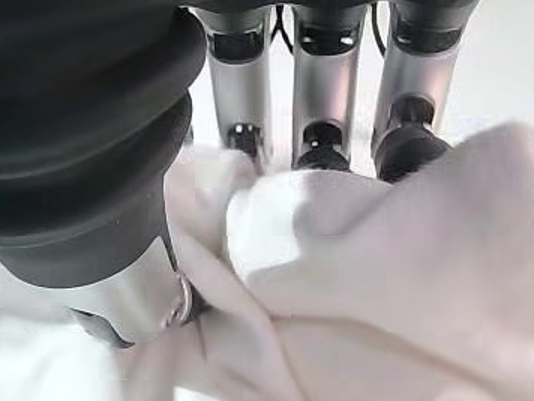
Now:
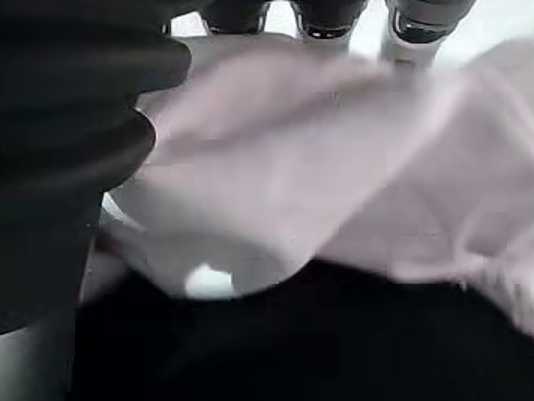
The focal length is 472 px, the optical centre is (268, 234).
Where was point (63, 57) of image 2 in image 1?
on the gripper
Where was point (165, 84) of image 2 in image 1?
on the gripper
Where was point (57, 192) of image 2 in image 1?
on the gripper
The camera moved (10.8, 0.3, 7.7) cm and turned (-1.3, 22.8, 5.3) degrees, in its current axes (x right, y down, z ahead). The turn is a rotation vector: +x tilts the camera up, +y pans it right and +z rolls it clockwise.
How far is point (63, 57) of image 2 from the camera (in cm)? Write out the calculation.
Match in image 1: it moves with the camera, so can't triangulate
Depth by eye ≈ 5.2 cm
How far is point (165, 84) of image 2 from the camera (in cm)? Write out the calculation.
Match in image 1: it moves with the camera, so can't triangulate
Depth by eye ≈ 7.1 cm
